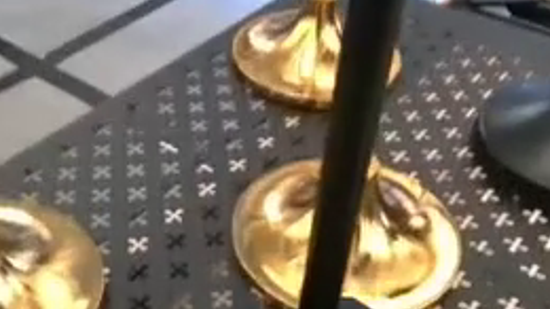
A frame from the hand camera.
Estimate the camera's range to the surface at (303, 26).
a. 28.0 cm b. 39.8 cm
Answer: a.
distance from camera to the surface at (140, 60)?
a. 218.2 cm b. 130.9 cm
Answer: a.
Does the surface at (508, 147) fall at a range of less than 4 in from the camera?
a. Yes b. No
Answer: b.
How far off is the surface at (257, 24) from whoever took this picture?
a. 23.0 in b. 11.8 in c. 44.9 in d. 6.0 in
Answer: b.
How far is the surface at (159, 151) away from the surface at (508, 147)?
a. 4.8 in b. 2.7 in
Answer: a.
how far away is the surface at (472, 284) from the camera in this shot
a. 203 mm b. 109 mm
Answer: a.
